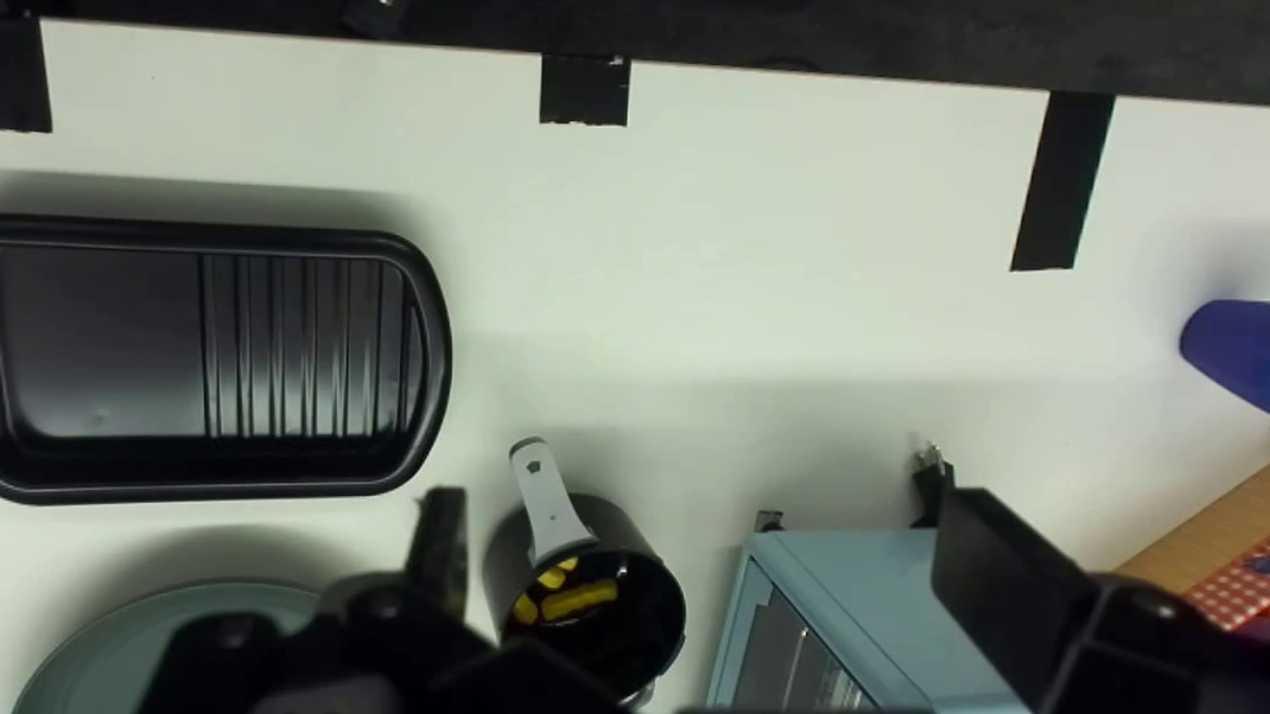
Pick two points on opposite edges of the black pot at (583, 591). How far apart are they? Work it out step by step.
True size ≈ 13.8 cm
Edges: (502, 522), (668, 667)
Size in the image = √((668 - 502)² + (667 - 522)²) = 220 px
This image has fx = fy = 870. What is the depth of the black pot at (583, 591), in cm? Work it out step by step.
Depth = focal length · true size / size in the image = 870 · 13.8 / 220 = 54.6 cm
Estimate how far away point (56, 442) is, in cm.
47.0
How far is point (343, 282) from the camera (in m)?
0.472
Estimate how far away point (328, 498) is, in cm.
53.0
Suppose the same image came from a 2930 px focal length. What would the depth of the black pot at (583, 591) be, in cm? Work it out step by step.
Depth = focal length · true size / size in the image = 2930 · 13.8 / 220 = 183.8 cm
